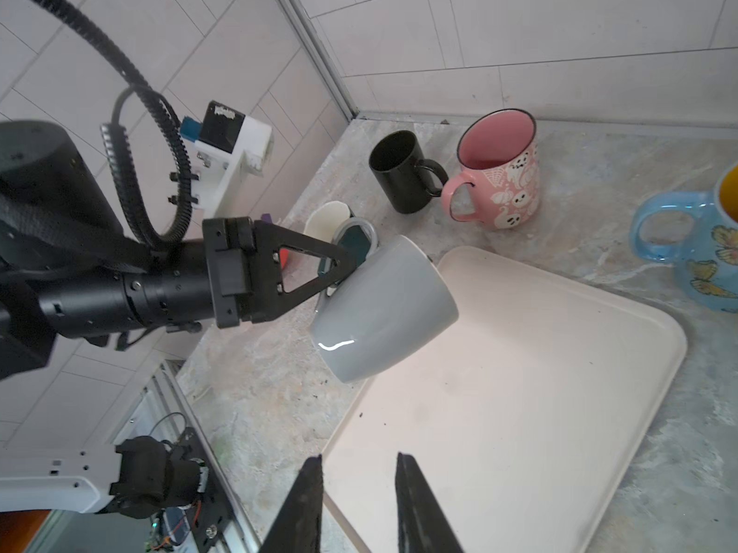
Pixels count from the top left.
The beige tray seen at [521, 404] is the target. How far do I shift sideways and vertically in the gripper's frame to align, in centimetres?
right: 17.8cm; down: 17.5cm
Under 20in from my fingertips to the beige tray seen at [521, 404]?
yes
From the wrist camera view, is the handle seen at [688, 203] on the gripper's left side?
no
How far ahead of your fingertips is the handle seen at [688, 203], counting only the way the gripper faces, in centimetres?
20.5cm
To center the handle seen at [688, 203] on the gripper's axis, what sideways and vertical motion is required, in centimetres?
right: 27.4cm; up: 3.3cm
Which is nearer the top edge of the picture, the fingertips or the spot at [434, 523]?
the fingertips
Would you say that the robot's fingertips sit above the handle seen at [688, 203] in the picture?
no
